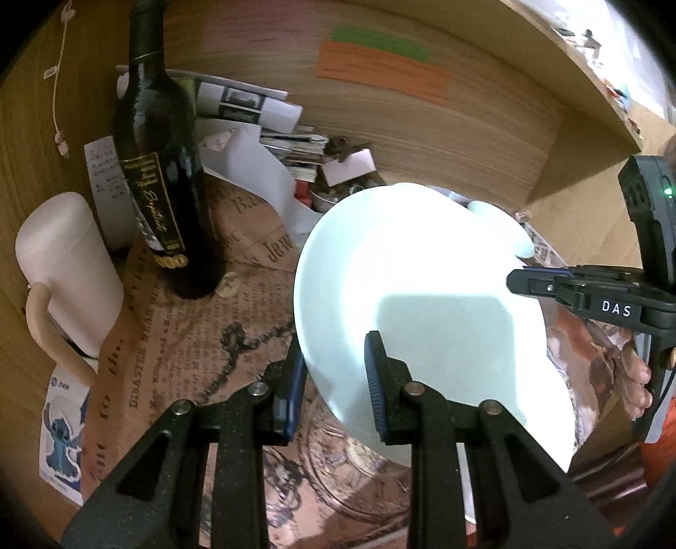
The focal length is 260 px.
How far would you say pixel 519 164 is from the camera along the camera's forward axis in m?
0.417

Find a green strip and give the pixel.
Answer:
(380, 42)

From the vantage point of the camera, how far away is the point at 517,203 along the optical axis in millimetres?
491

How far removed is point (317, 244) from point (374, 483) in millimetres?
171

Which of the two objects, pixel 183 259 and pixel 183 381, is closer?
pixel 183 381

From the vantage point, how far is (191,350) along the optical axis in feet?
0.640

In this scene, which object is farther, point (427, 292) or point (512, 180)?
point (512, 180)

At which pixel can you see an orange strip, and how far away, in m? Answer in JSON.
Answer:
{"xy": [382, 73], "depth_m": 0.297}

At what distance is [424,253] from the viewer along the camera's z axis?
0.164 m

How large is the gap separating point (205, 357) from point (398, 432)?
18.9cm

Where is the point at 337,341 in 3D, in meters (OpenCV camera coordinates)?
(0.000, 0.032, 0.117)

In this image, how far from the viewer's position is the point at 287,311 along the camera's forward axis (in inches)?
9.73

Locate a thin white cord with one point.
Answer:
(55, 96)

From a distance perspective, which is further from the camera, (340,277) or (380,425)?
(340,277)

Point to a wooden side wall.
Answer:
(30, 139)

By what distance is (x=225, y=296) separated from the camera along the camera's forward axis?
9.56 inches

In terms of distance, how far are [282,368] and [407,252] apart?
0.107m

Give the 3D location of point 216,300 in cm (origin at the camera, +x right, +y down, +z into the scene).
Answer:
(-12.1, 2.8, 23.9)

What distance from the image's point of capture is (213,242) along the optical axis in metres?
0.236

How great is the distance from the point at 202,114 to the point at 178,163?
96 mm

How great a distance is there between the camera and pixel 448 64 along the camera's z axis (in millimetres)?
282
